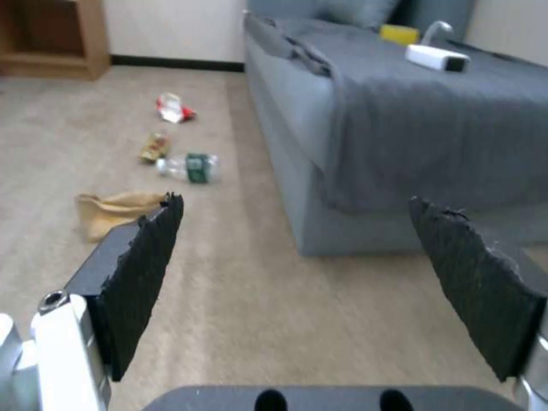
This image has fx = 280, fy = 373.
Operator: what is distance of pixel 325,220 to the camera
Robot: 23.1 in.
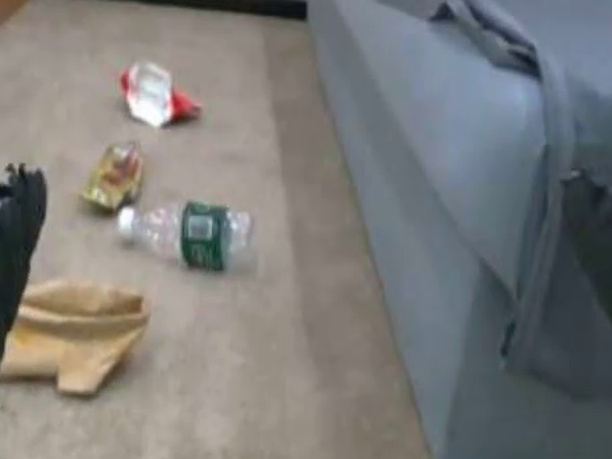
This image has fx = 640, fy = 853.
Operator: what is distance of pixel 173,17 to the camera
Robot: 70.5 in.
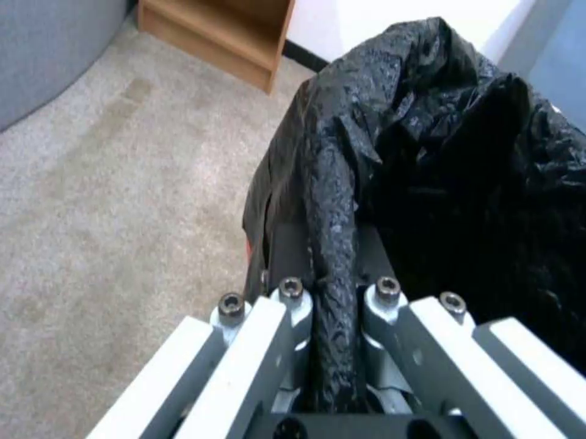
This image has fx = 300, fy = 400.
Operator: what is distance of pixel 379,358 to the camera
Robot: 3.6 in.
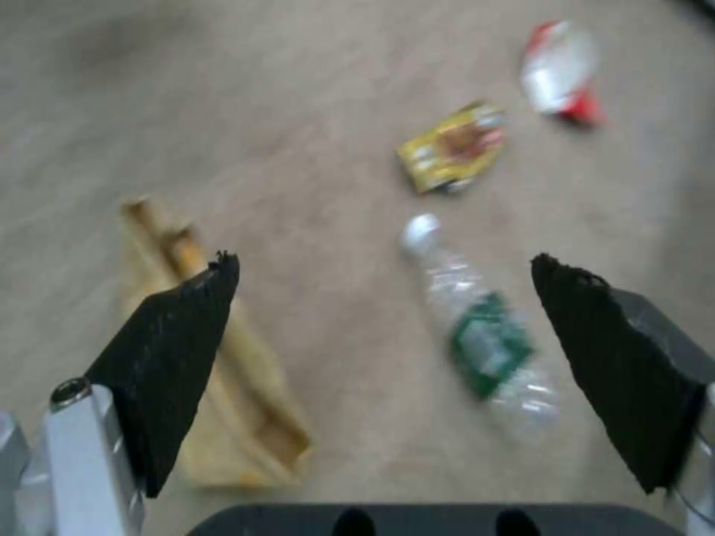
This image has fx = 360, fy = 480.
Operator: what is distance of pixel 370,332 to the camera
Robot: 13.5 in.
